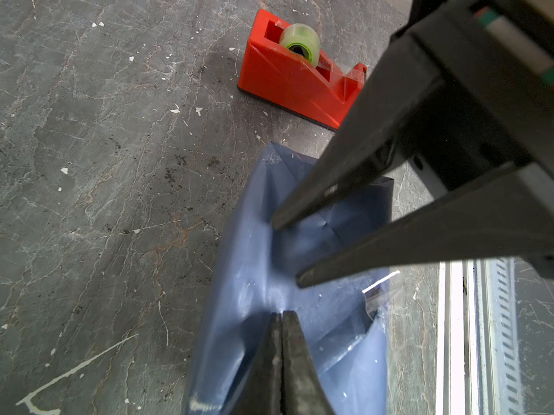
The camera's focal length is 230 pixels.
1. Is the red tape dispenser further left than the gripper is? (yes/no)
No.
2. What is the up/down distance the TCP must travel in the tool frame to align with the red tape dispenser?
Up: 8.2 cm.
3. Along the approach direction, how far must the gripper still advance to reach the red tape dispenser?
23.5 cm.
